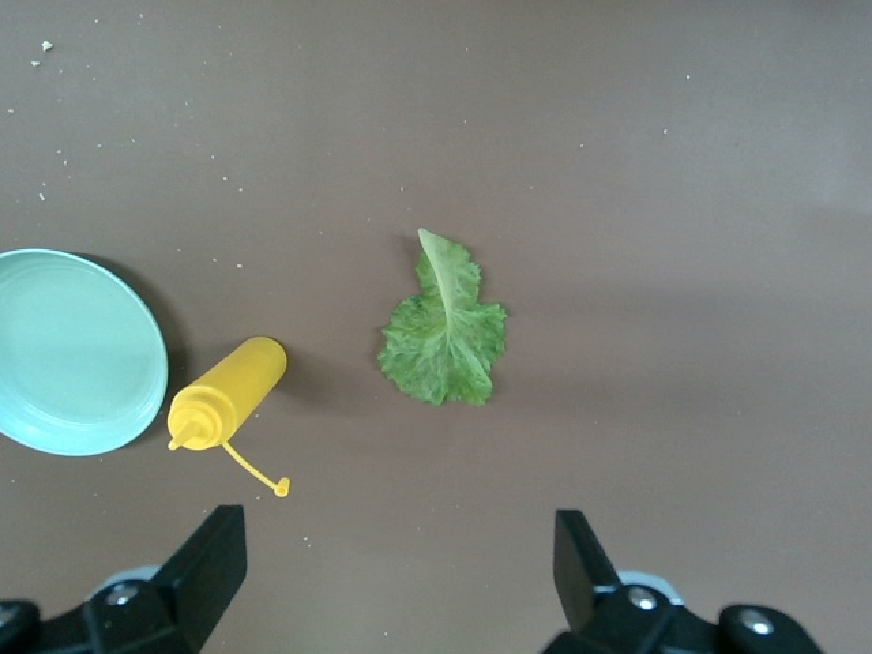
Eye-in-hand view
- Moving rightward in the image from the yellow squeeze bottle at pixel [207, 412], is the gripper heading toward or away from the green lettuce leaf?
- Toward.
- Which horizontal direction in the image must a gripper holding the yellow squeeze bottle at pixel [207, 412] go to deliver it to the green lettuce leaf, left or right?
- Right.
